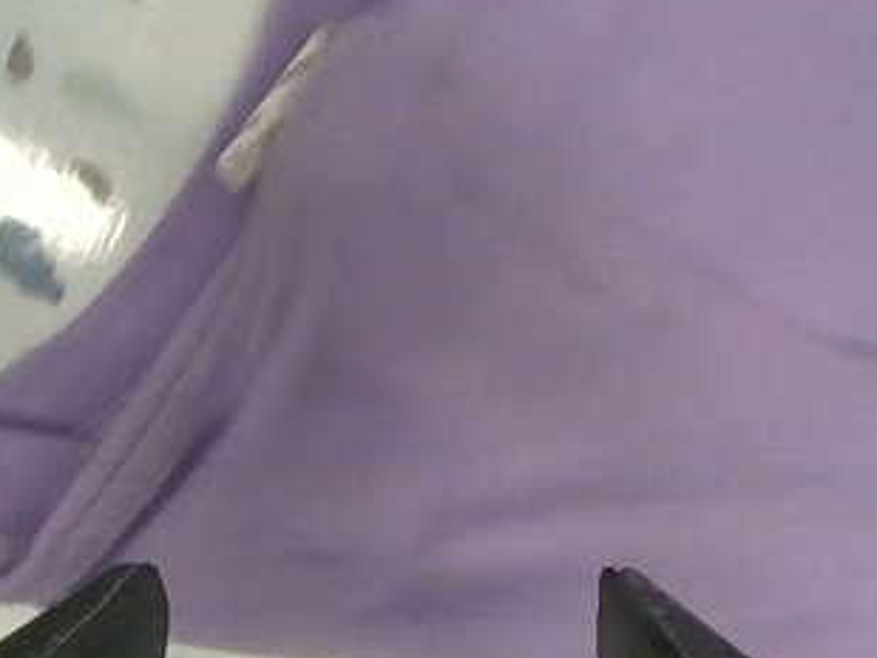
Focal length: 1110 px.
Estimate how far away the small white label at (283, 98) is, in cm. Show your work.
Actual size ~ 3.0 cm
Edge pixels: (225, 185), (328, 32)
Apparent size = sqrt((328 - 225)**2 + (185 - 32)**2) = 184 px
Distance = focal length * actual size / apparent size = 1110 * 3.0 / 184 = 18.1 cm
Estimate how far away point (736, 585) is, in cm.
22.6
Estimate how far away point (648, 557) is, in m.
0.221
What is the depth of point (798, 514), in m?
0.221
